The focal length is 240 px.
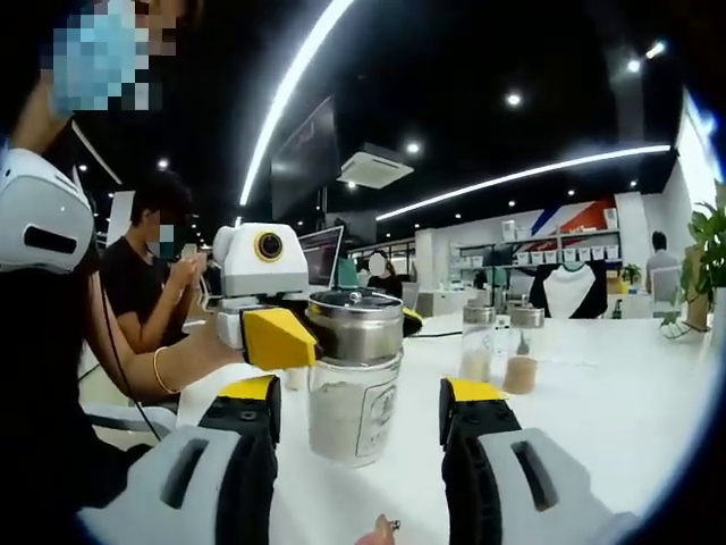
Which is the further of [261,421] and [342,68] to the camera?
[342,68]

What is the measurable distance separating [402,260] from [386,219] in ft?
3.828

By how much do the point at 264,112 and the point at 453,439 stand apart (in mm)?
3133

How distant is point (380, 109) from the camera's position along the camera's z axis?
7.687 feet

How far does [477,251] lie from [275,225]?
18.582 feet

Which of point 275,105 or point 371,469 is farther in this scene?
point 275,105

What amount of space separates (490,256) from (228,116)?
4.348m

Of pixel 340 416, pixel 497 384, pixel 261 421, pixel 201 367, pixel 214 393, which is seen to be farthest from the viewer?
pixel 497 384

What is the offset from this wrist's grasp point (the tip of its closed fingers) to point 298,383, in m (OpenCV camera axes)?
(-0.100, 0.107, 0.189)

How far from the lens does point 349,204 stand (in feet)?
16.497

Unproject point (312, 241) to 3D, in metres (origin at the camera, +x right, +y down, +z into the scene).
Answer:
(-0.199, -0.132, 0.992)

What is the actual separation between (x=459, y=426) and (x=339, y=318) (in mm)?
61

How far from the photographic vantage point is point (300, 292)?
0.690 feet

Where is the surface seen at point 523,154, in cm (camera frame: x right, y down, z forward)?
(259.6, -186.4, 280.5)

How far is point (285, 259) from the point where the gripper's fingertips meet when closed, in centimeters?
12.4

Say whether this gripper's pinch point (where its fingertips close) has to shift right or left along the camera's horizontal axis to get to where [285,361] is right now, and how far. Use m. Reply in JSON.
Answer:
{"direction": "left", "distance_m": 0.039}

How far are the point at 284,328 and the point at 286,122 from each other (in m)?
3.193

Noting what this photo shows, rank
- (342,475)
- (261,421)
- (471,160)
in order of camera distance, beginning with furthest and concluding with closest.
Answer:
(471,160) → (342,475) → (261,421)

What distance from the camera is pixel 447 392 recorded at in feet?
0.307

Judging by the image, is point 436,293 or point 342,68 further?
point 436,293

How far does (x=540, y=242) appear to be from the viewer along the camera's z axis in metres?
3.957

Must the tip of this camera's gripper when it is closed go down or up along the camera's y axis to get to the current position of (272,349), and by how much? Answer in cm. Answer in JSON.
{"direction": "up", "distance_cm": 2.5}

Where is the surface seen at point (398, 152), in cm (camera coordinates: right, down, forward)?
(57.0, -175.3, 316.9)

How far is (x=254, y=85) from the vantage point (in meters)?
1.748

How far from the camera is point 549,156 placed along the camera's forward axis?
2.600 meters

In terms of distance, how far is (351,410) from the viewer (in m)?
0.090

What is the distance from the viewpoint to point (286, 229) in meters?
0.204
